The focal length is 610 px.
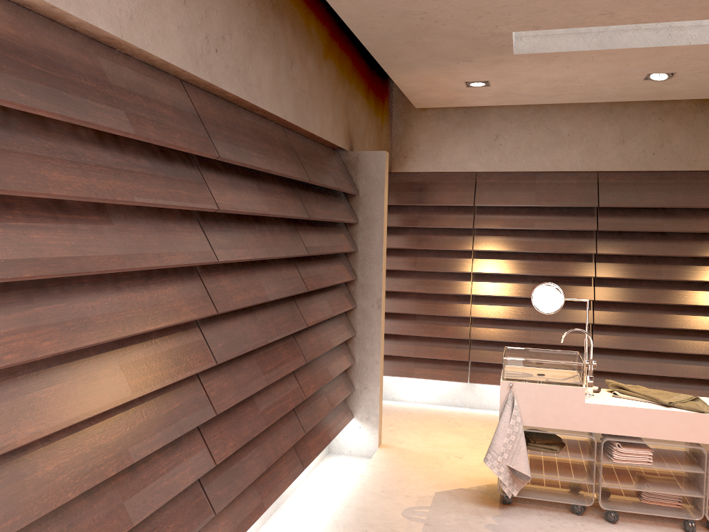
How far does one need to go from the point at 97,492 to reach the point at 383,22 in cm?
243

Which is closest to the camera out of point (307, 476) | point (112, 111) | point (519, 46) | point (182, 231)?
point (112, 111)

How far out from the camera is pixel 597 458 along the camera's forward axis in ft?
10.6

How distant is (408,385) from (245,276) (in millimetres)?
3289

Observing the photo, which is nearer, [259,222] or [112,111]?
[112,111]

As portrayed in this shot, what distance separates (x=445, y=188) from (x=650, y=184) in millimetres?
1628

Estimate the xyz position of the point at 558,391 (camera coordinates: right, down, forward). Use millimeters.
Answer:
(1058, 649, 3187)

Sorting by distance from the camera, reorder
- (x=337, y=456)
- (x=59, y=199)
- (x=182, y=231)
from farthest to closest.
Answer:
(x=337, y=456)
(x=182, y=231)
(x=59, y=199)

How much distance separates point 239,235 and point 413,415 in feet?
9.59

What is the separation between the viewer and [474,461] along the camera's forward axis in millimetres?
3956

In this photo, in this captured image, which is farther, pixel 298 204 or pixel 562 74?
pixel 562 74

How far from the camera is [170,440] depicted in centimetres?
198

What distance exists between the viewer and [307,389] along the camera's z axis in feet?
10.8

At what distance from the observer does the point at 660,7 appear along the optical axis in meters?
2.77

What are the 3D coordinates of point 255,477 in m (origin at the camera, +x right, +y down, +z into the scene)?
(-0.43, 0.91, 2.63)

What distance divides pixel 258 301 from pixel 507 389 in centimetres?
147

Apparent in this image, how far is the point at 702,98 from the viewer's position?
14.8ft

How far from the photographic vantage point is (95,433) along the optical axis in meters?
1.71

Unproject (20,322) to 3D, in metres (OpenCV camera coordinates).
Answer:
(-0.77, 0.13, 1.42)

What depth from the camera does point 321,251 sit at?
3.40 m

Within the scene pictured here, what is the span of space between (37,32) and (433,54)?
97.2 inches

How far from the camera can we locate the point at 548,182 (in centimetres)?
511

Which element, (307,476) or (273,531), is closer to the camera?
(273,531)
